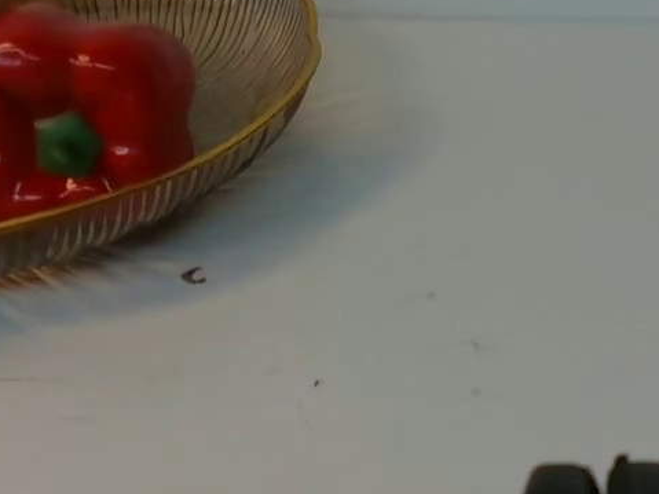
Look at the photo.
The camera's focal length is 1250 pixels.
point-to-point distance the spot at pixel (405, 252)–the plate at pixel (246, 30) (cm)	14.6
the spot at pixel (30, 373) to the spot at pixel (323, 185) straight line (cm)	12.5
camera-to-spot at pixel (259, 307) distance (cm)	40.2
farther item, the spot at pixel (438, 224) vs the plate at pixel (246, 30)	plate at pixel (246, 30)
